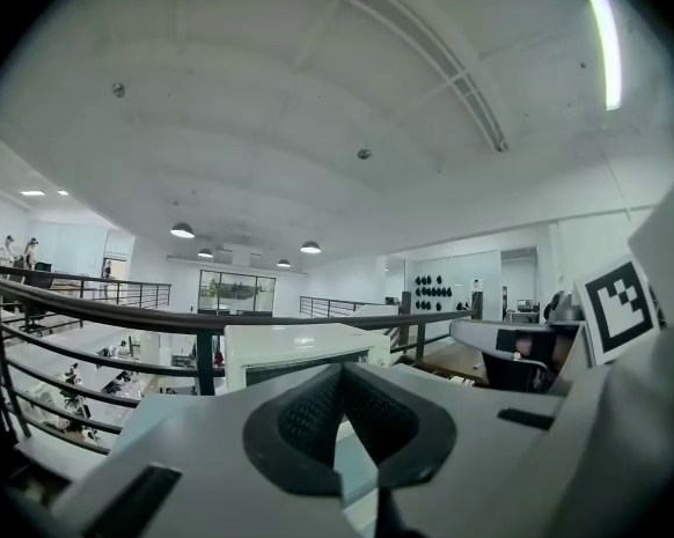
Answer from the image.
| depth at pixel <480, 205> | 7.1 feet |
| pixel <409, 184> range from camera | 10.9 feet |
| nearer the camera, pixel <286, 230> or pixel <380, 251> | Pixel <380, 251> |
